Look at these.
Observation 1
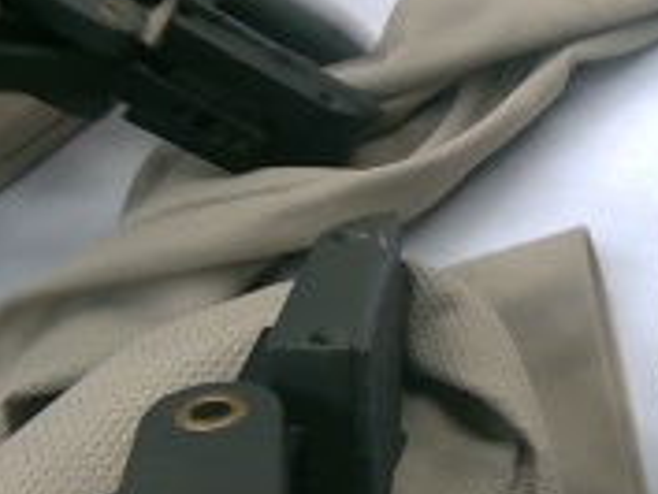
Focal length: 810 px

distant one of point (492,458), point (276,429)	point (492,458)
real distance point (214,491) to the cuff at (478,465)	2 inches
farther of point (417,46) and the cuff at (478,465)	point (417,46)
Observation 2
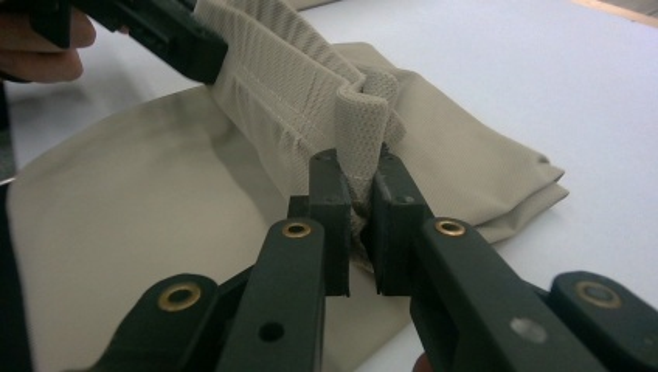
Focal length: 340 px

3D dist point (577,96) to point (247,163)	9 inches
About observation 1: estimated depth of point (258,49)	6 inches
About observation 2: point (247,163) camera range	7 inches
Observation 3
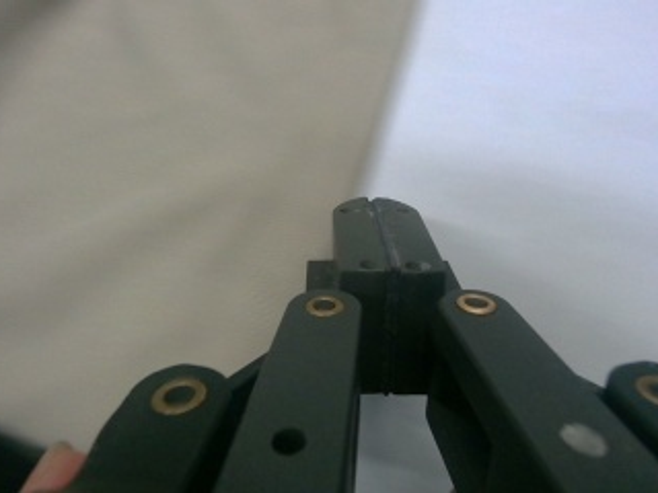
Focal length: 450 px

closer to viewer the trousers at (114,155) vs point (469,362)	point (469,362)
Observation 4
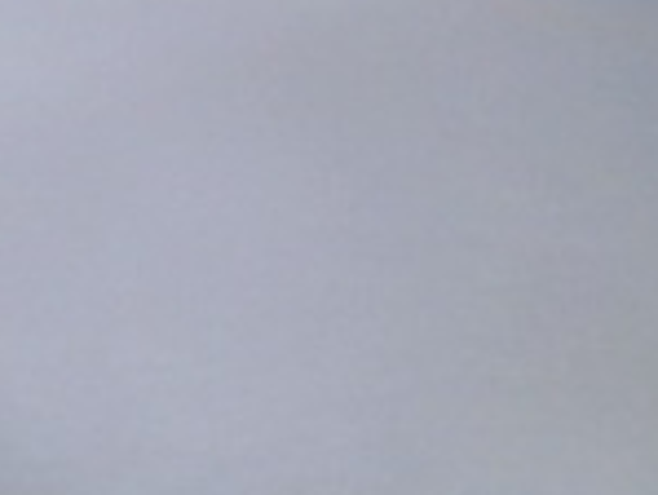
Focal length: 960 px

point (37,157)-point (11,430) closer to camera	point (11,430)
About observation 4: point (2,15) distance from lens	17 inches
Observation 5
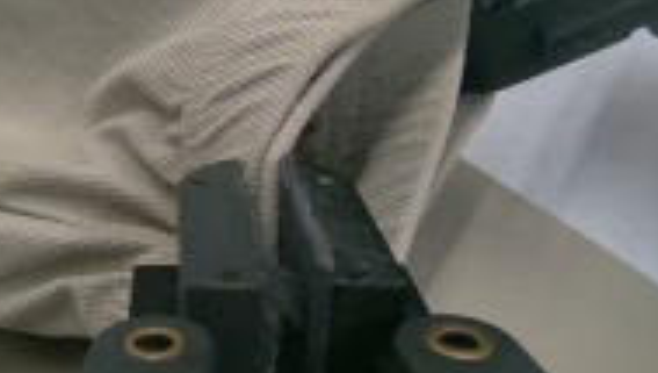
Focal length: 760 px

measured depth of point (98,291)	5 inches
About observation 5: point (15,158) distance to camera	6 inches
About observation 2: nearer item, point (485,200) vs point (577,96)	point (485,200)
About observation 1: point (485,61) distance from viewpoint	6 inches
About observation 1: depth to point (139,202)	6 inches
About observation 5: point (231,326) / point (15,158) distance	3 inches
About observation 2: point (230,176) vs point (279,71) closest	point (279,71)
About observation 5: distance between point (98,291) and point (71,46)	2 inches
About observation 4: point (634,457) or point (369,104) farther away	point (369,104)
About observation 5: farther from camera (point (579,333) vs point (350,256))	point (579,333)
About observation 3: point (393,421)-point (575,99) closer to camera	point (393,421)
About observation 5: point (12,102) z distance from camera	6 inches
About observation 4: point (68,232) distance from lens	12 inches
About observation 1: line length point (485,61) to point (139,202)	3 inches
